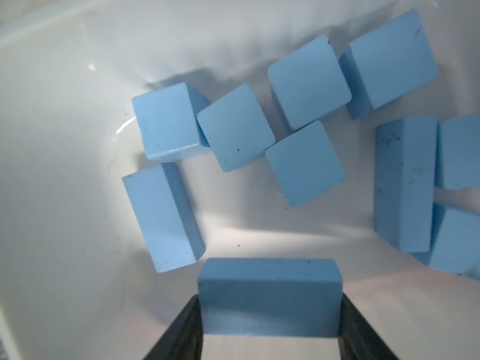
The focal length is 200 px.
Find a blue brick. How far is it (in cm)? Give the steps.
Pixel: (259, 297)
Edge pixels: (198, 296), (341, 298)
Size in pixels = sqrt((341 - 198)^2 + (298 - 296)^2) = 143 px
Actual size: about 5.8 cm
Depth = focal length * actual size / size in pixels = 200 * 5.8 / 143 = 8.1 cm
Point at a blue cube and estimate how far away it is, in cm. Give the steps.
Pixel: (310, 89)
Edge pixels: (274, 98), (340, 69)
Size in pixels = sqrt((340 - 274)^2 + (98 - 69)^2) = 72 px
Actual size: about 3.2 cm
Depth = focal length * actual size / size in pixels = 200 * 3.2 / 72 = 8.9 cm
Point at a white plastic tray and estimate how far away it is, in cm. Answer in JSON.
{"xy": [80, 300], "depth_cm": 10.7}
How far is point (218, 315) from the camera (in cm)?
8.6
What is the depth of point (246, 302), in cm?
8.4
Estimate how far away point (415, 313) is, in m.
0.107
